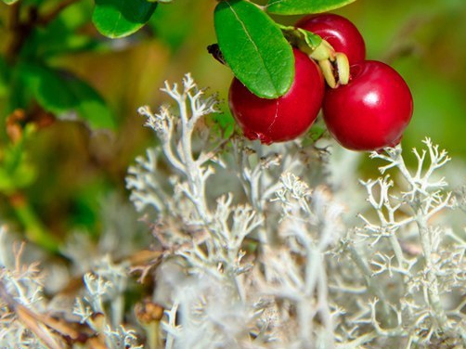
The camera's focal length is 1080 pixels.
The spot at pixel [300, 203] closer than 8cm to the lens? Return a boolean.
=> false
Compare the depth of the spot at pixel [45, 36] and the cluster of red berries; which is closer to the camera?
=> In this photo, of the spot at pixel [45, 36] and the cluster of red berries, the one closer to the camera is the cluster of red berries.
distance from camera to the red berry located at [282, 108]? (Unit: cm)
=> The red berry located at [282, 108] has a depth from the camera of 9.7cm.
